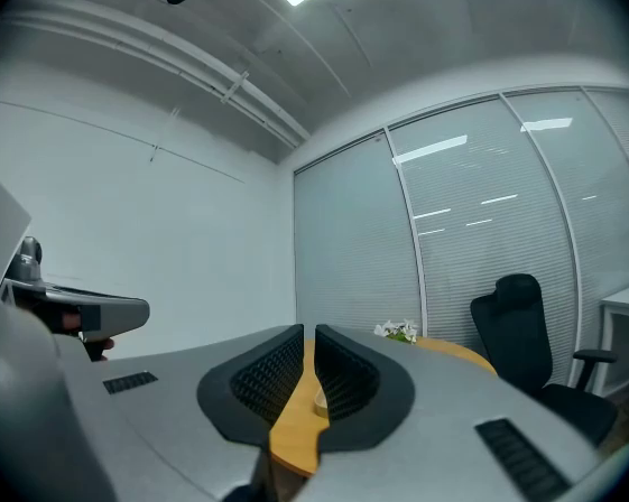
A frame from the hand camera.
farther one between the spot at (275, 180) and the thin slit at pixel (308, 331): spot at (275, 180)
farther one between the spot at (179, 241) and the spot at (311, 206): spot at (311, 206)
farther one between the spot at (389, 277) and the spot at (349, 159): spot at (349, 159)
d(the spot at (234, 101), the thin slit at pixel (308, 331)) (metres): 2.05
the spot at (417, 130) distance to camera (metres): 1.03
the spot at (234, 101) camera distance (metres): 1.03
